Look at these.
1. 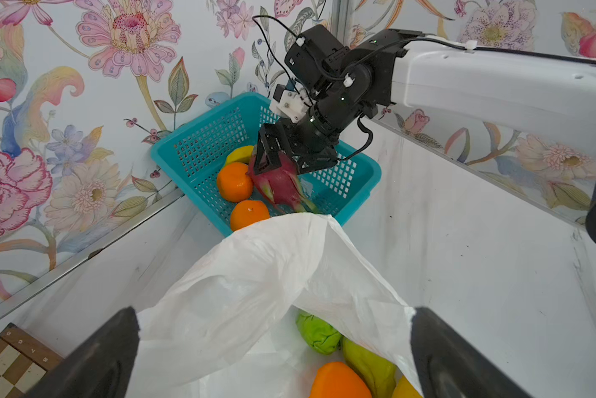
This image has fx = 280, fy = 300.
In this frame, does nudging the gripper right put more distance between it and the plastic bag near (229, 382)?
yes

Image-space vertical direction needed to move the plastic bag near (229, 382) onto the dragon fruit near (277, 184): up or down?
up

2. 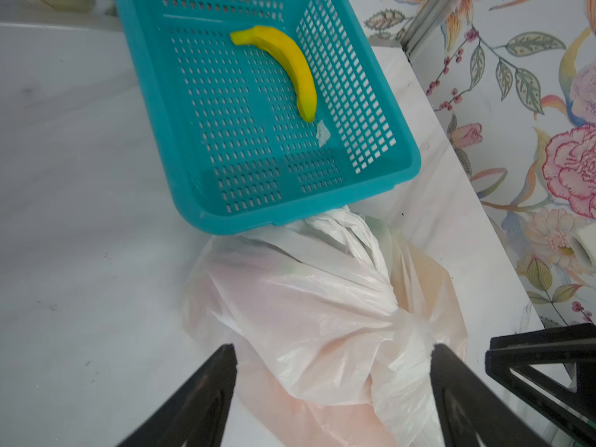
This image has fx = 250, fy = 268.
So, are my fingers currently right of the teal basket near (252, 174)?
yes

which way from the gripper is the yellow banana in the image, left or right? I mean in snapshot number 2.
left

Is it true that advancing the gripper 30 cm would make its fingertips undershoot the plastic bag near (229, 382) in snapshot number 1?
no

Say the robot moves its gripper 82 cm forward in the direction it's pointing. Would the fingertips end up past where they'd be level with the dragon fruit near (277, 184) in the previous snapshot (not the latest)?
yes

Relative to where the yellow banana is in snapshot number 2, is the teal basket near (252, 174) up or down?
down

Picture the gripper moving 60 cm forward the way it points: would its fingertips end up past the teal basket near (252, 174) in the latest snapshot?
yes

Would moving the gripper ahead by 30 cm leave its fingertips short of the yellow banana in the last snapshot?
yes

